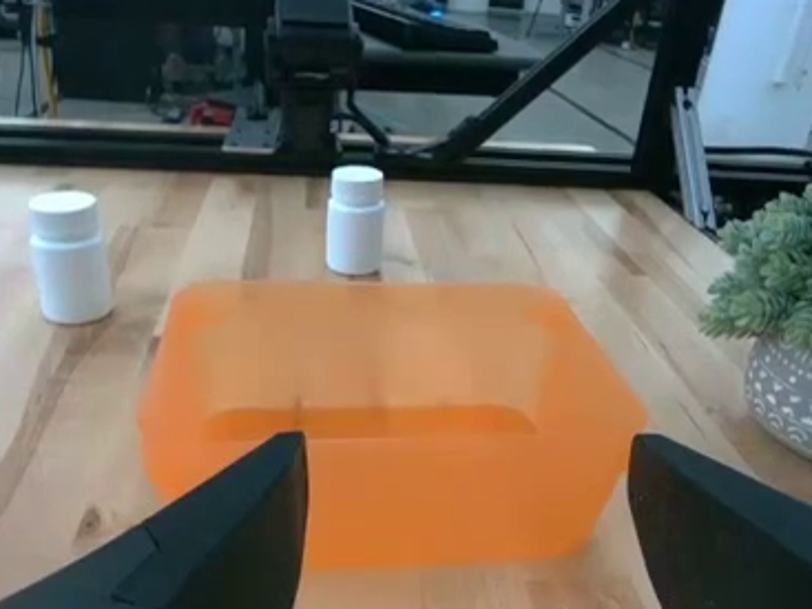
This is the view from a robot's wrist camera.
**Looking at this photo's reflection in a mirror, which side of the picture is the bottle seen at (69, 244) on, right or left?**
Right.

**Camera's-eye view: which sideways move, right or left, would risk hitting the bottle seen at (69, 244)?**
Left.

